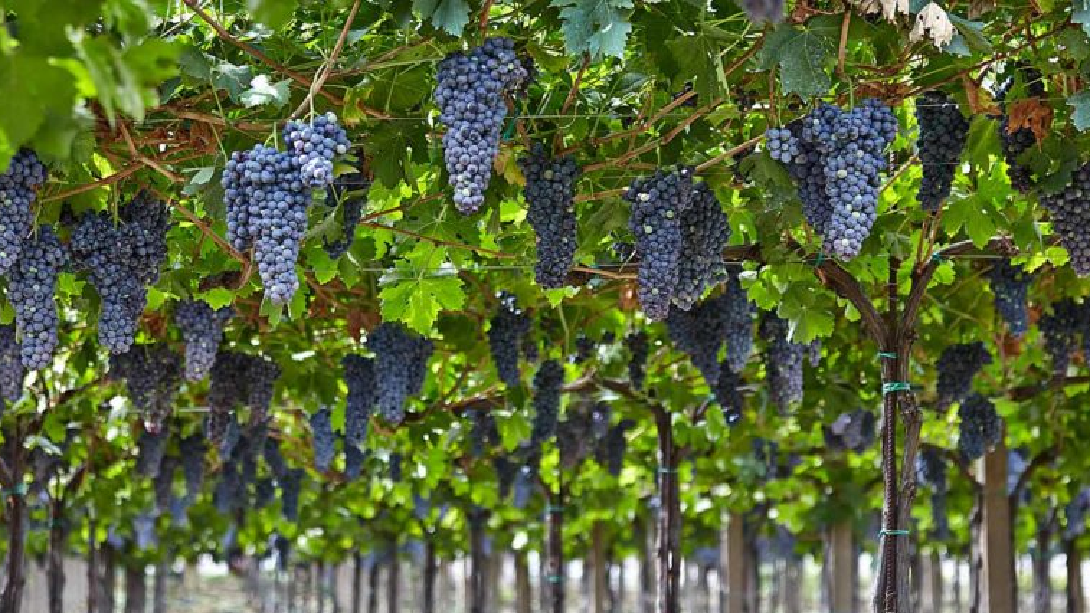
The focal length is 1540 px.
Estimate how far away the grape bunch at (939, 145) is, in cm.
440.2
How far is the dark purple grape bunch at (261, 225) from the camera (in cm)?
363.9
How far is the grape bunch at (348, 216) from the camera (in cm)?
476.6
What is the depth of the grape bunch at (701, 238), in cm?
466.0
